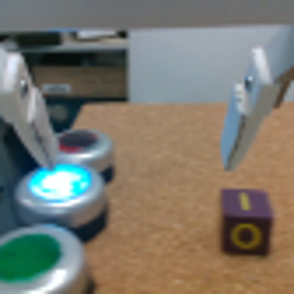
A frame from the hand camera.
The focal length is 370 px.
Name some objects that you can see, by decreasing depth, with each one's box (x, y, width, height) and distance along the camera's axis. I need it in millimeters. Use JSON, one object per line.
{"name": "brown cardboard box", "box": [32, 66, 94, 32], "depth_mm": 1570}
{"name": "shelf", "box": [7, 35, 123, 17], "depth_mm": 1461}
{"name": "glowing blue push button", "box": [28, 164, 63, 39], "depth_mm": 286}
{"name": "purple cube", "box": [220, 189, 53, 67], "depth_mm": 259}
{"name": "green push button", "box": [0, 234, 63, 50], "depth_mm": 228}

